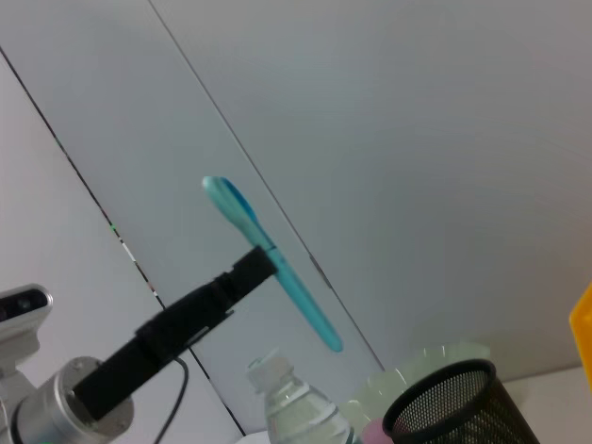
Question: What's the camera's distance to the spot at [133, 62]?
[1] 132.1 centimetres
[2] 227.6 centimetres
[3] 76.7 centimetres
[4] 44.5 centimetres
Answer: 3

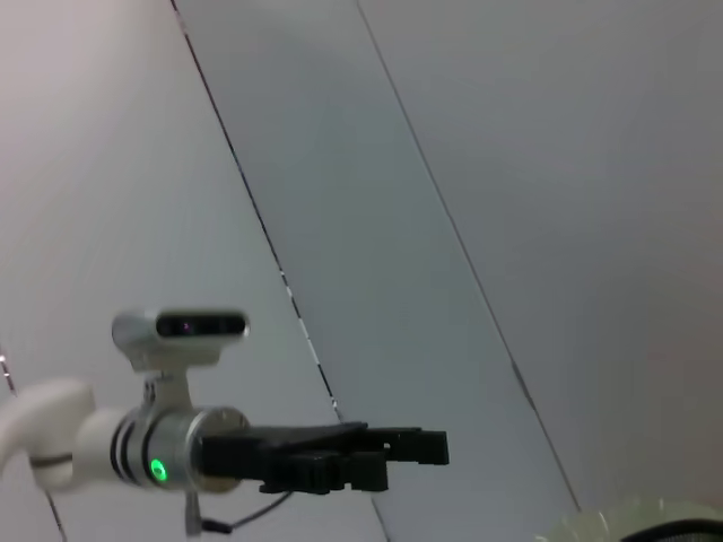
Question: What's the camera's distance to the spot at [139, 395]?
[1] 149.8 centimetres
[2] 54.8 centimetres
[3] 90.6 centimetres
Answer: 3

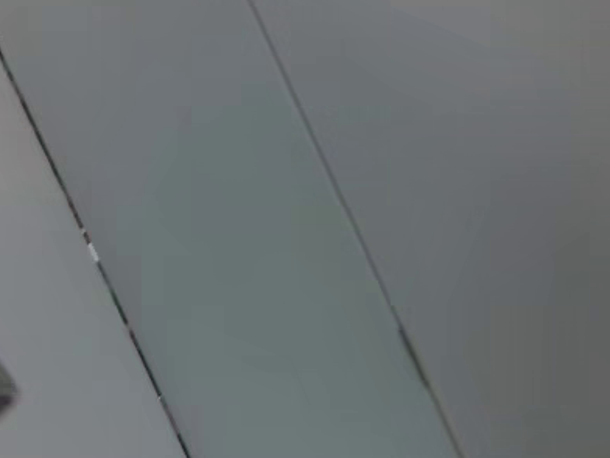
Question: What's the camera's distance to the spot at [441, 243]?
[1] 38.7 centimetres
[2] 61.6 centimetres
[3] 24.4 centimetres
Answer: 2

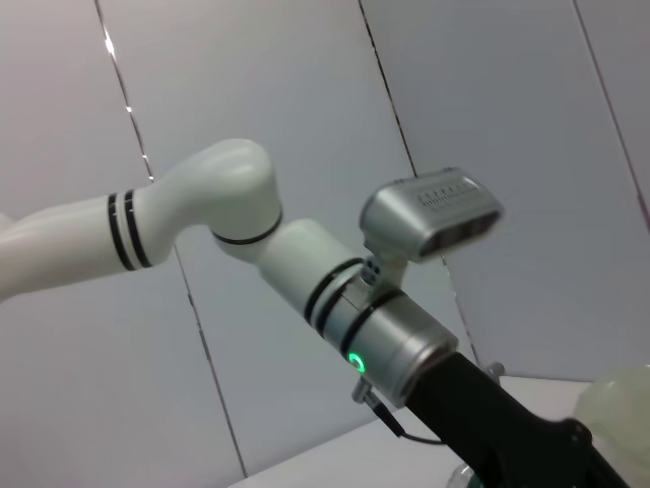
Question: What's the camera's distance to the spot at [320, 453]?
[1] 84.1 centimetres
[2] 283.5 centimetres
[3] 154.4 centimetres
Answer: 1

